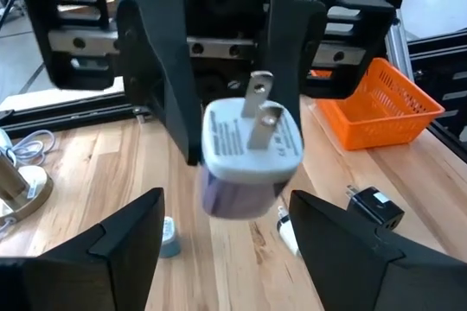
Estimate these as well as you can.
the black plug left-right relation to gripper: Right
the orange tray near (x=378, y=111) lateral offset from the fingertips: 26.0 cm right
fingertip plane to the orange tray: 33.2 cm
approach-axis distance from the jaw tips to the black plug: 14.8 cm
